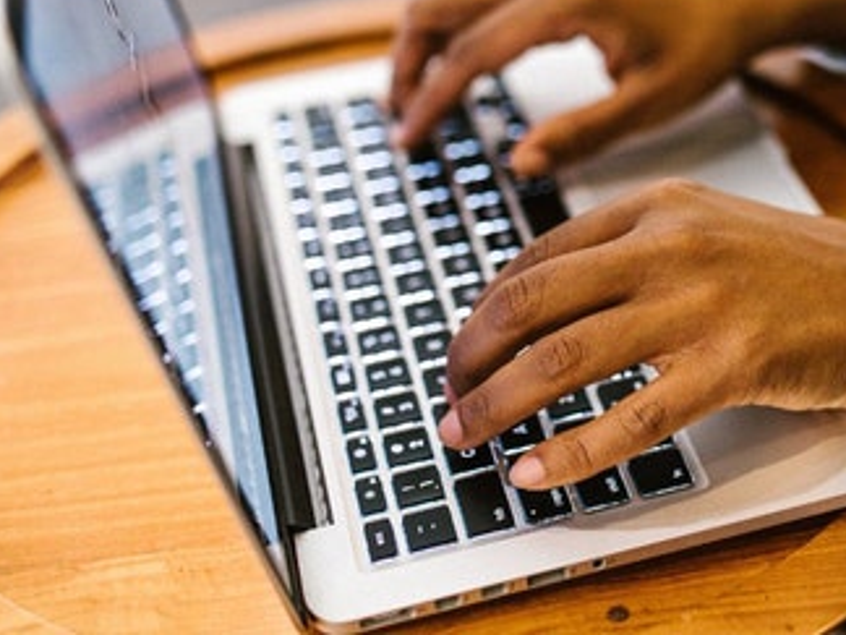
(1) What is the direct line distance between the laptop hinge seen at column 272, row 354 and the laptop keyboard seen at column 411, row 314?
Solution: 6.8 centimeters.
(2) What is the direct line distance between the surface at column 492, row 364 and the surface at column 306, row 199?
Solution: 20.8 centimeters.
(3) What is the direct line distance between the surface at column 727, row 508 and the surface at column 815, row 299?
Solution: 10.0 centimeters.
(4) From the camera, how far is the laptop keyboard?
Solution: 97.0 centimeters.
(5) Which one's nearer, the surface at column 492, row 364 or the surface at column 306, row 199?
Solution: The surface at column 492, row 364.
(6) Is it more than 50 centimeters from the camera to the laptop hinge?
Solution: Yes.
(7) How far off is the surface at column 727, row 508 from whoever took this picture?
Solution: 88.6 centimeters.
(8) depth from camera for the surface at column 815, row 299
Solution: 88.8 centimeters.
